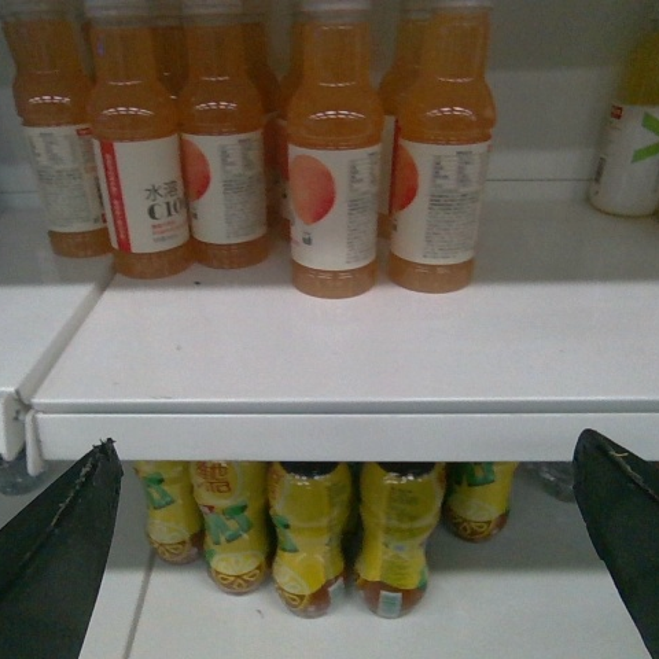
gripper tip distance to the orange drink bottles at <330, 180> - 281 mm
